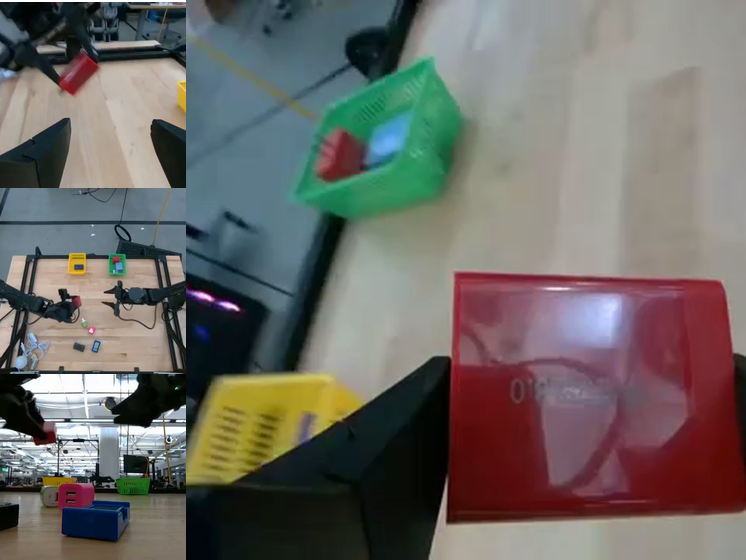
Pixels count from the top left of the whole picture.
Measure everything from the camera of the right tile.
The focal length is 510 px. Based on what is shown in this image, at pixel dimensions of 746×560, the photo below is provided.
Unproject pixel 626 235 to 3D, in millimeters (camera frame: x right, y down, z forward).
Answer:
(96, -27, 292)

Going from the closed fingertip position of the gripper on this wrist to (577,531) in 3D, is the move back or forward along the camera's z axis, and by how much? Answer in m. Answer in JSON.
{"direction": "forward", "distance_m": 0.133}

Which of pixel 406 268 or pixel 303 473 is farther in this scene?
pixel 406 268

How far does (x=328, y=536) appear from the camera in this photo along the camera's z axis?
0.056 m

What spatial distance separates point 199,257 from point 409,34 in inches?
119.19

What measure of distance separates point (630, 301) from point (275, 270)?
273.2cm

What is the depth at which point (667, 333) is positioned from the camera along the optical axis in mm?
93

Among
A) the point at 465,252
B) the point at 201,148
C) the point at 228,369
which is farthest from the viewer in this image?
the point at 201,148

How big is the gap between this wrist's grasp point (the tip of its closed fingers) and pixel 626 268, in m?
0.190

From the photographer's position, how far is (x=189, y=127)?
16.504 feet

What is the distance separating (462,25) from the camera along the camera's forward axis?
0.547m

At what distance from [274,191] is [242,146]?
3.234 ft

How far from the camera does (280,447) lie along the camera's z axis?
42.5 centimetres

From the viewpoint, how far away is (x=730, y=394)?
89 mm

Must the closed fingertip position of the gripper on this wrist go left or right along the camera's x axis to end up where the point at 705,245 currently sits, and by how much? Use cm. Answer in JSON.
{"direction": "right", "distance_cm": 10.2}

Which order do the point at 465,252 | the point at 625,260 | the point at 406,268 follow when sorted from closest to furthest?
the point at 625,260 → the point at 465,252 → the point at 406,268

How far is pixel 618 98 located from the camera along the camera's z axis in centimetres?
34.3

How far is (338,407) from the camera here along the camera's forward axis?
1.078 feet

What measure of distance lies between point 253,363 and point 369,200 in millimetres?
2203

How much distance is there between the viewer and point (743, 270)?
23.5 centimetres

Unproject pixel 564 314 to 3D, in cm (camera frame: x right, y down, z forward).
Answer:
(1.9, 0.7, 9.5)

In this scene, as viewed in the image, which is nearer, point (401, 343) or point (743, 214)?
point (743, 214)

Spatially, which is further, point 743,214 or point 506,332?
point 743,214

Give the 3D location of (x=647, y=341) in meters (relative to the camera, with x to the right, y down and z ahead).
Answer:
(0.035, 0.012, 0.093)

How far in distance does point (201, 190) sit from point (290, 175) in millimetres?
1363

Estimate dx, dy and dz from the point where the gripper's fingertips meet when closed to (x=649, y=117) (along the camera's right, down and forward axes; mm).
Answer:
(94, -127, 211)

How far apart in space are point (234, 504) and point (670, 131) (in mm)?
316
